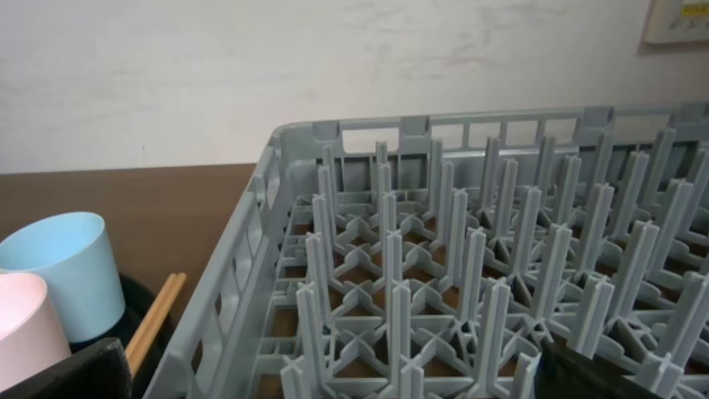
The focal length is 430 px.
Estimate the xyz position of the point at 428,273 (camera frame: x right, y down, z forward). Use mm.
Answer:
(65, 65, 379)

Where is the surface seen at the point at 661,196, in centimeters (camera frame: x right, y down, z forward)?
(30.1, -0.3, 43.4)

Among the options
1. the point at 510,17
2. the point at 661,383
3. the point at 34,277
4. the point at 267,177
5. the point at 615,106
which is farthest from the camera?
the point at 510,17

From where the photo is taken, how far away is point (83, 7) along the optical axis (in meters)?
0.546

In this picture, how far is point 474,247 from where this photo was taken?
0.951 ft

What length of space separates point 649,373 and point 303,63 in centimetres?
50.6

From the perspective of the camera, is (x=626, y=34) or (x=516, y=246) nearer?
(x=516, y=246)

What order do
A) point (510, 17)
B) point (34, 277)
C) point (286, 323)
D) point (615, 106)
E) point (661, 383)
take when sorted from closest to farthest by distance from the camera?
point (661, 383), point (34, 277), point (286, 323), point (615, 106), point (510, 17)

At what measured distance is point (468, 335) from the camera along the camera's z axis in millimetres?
307

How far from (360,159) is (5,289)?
0.338 meters

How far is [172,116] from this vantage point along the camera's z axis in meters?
0.615

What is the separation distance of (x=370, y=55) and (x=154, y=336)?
1.420ft

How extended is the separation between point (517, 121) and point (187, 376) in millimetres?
395

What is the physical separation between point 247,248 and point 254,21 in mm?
370

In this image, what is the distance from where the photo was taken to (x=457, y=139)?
1.595 feet

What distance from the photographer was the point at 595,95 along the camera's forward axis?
1.954 feet

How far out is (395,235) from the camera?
29.1 centimetres

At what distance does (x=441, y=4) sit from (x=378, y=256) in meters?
0.342

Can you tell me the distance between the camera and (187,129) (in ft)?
2.047

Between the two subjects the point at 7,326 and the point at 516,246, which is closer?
the point at 7,326

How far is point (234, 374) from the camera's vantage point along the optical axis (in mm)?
246

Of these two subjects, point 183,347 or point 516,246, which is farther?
point 516,246

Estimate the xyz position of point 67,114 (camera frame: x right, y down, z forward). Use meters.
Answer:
(-0.433, -0.128, 0.616)
